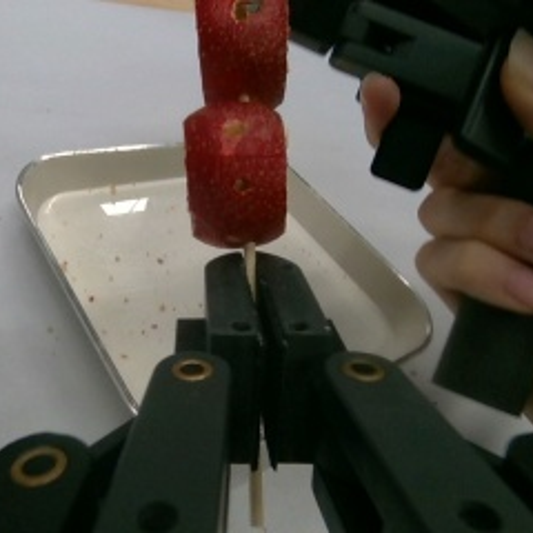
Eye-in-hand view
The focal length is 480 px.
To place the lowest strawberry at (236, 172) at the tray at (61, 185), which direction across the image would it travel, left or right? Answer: Left.
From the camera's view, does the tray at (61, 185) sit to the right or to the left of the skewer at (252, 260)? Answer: Left.
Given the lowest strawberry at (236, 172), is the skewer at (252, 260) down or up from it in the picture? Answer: Down.
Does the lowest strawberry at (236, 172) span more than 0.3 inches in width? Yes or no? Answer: Yes.
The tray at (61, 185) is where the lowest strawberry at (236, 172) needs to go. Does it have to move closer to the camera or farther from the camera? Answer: Farther.
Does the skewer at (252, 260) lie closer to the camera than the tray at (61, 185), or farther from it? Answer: Closer.
